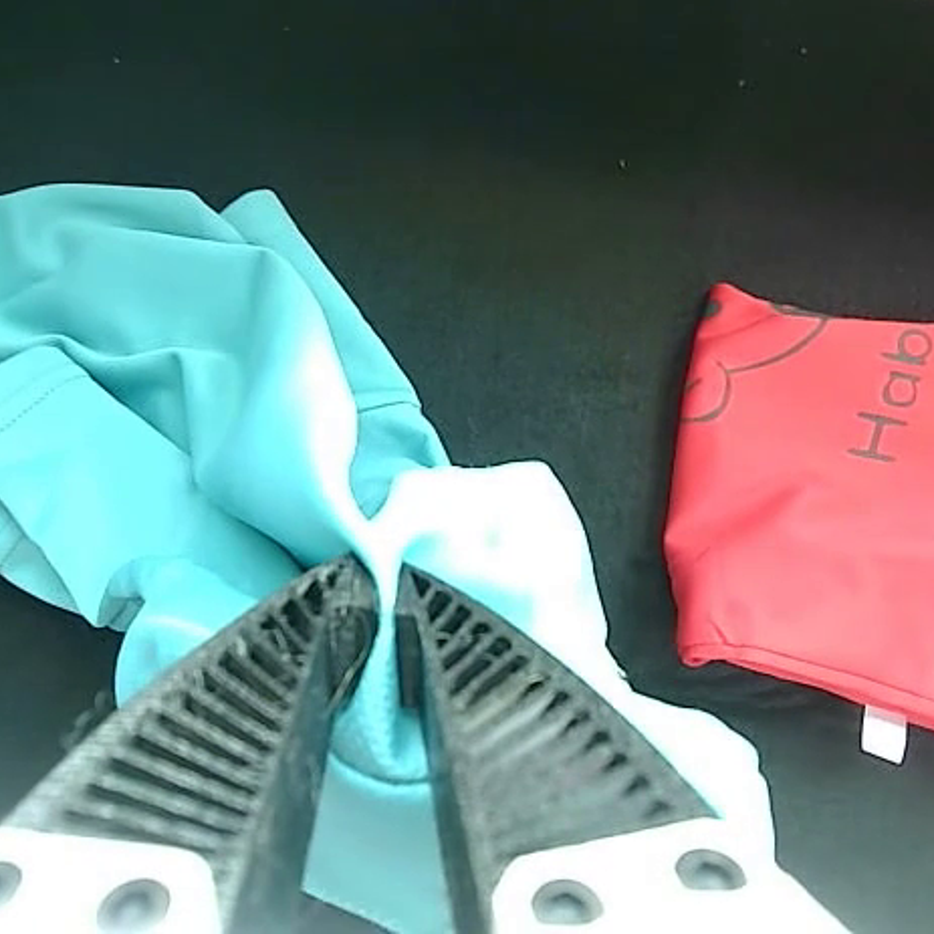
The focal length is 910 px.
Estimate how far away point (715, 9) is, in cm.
37.5
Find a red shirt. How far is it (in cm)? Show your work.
Pixel: (872, 521)
Endpoints: (860, 744), (876, 322)
Size in the image = √((876 - 860)² + (744 - 322)²) = 422 px
Actual size ≈ 14.5 cm
Distance = focal length · actual size / size in the image = 910 · 14.5 / 422 = 31.3 cm
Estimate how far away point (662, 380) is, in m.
0.338
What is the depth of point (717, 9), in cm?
37.5
